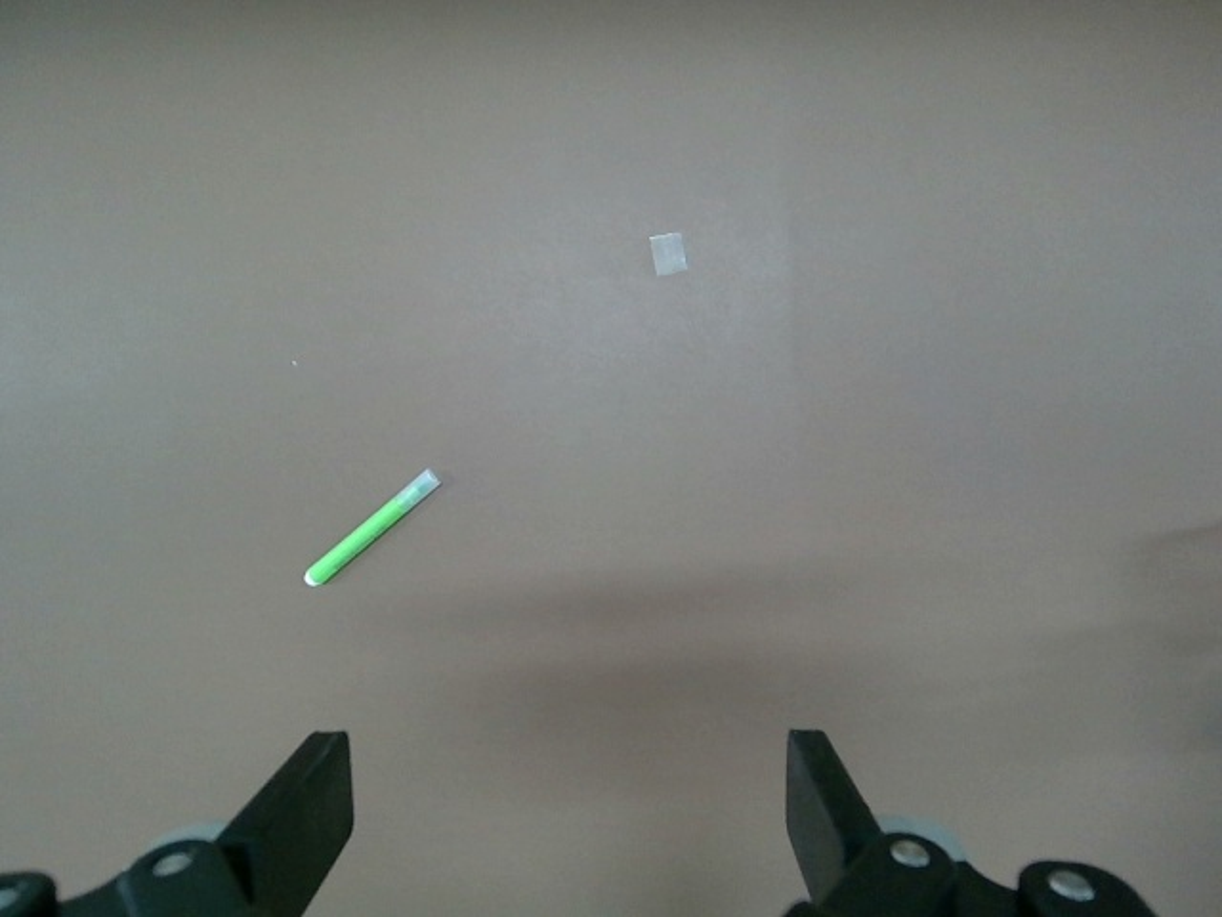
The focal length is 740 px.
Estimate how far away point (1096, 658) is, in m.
0.58
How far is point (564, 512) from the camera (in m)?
0.58
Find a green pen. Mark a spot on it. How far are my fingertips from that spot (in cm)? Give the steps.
Where the fingertips would meet: pixel (570, 746), depth ≈ 16.4 cm
Green pen: pixel (409, 497), depth ≈ 57.4 cm
Forward = object depth - fingertip depth = 57.4 - 16.4 = 41.0 cm
Right of the fingertips ≈ -15.1 cm
Down from the fingertips ≈ -3.8 cm
Straight-line distance = sqrt(forward^2 + right^2 + down^2) = sqrt(41.0^2 + (-15.1)^2 + (-3.8)^2) = 43.9 cm
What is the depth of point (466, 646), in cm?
59.0
